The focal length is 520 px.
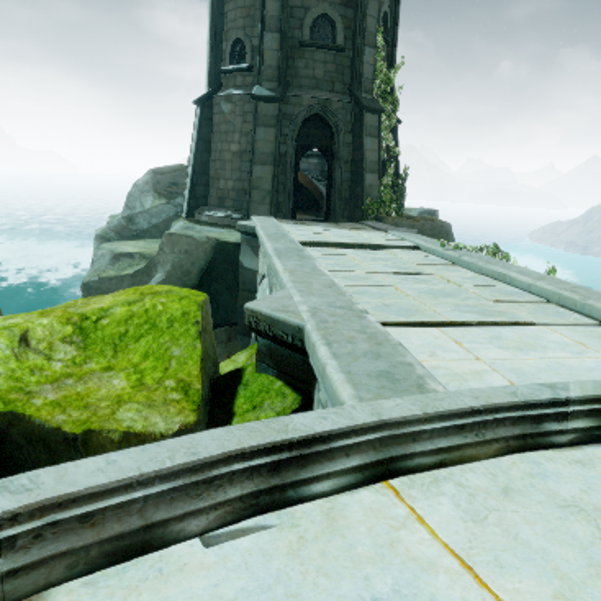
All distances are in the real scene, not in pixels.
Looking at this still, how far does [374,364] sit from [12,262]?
90.2m

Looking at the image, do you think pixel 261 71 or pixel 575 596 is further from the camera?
pixel 261 71

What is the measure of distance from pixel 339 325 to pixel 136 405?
172cm

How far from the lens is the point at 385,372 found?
11.2ft

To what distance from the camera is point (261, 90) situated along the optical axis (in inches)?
642

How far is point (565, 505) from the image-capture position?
2303 millimetres

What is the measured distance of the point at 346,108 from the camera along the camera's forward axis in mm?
16840

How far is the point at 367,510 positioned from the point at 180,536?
74 cm

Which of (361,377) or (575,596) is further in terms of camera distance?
(361,377)

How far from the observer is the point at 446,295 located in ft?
22.5

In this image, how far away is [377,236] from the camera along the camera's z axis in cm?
1285

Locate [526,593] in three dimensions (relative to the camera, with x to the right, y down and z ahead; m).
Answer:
(0.78, 0.99, 1.83)

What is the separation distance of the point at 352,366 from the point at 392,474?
1110 mm

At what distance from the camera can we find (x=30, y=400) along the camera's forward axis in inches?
165

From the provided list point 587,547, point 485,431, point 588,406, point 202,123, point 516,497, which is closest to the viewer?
point 587,547

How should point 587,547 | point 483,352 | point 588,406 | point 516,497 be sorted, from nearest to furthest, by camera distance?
point 587,547
point 516,497
point 588,406
point 483,352

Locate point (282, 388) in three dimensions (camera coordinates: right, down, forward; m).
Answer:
(-0.14, 0.78, 4.99)

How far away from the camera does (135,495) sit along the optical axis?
214 centimetres

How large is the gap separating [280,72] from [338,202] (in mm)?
4547

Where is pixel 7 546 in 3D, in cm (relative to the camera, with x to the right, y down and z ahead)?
(-93, 78, 193)

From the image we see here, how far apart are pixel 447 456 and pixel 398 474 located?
0.99 feet

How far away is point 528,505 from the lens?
230 cm

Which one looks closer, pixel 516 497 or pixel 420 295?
pixel 516 497
